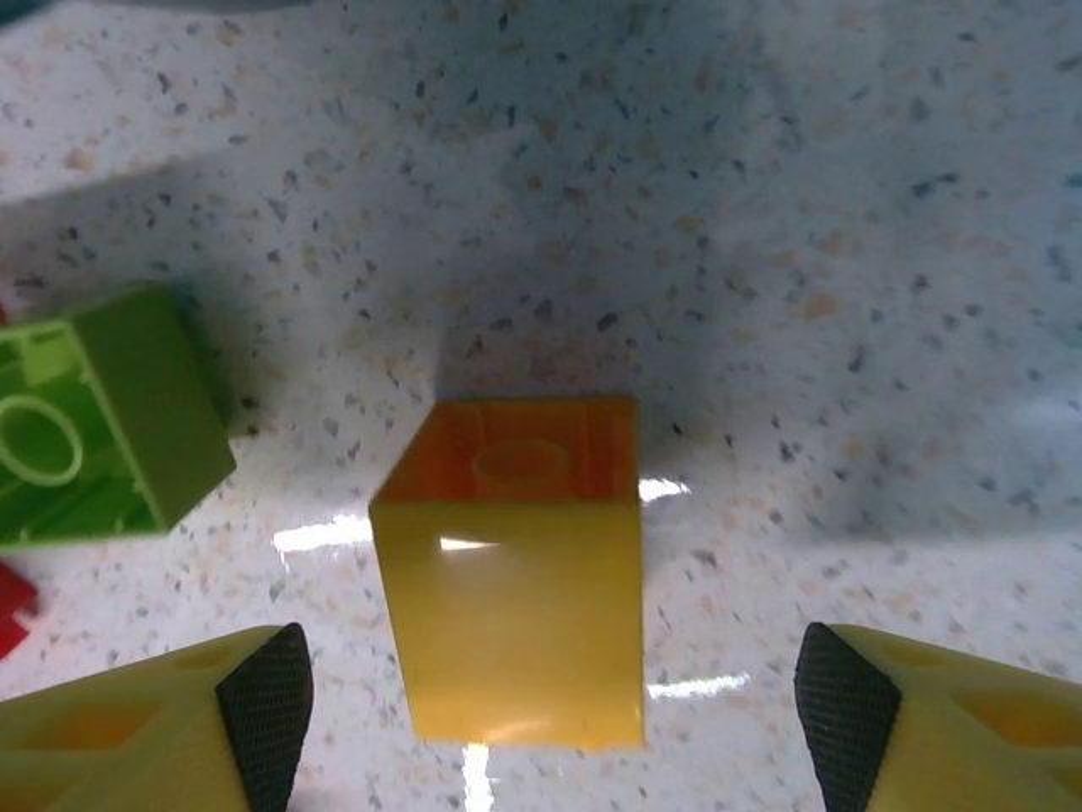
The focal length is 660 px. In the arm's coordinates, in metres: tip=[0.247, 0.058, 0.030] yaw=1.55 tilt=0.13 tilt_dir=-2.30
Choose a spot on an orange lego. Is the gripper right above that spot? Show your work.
Orange lego: at (504, 515)
Where the gripper would land: (553, 658)
Error right in the image ≈ -0.005 m
Error up in the image ≈ 0.028 m
Image right, in the arm's axes = (cos(yaw), sin(yaw)) = (cos(1.55), sin(1.55)) = (0.021, 1.000)
Image up, in the arm's axes = (-sin(yaw), cos(yaw)) = (-1.000, 0.021)
Move = error right × image right + error up × image up = -0.005 × (0.021, 1.000) + 0.028 × (-1.000, 0.021) = (-0.028, -0.004) m
Target = tip + move = (0.247, 0.058) + (-0.028, -0.004) = (0.219, 0.054) m
Length of the move = √((-0.028)² + (-0.004)²) = 0.028 m
Lined up (within 0.02 m)? 0.028 ≥ 0.02, so no
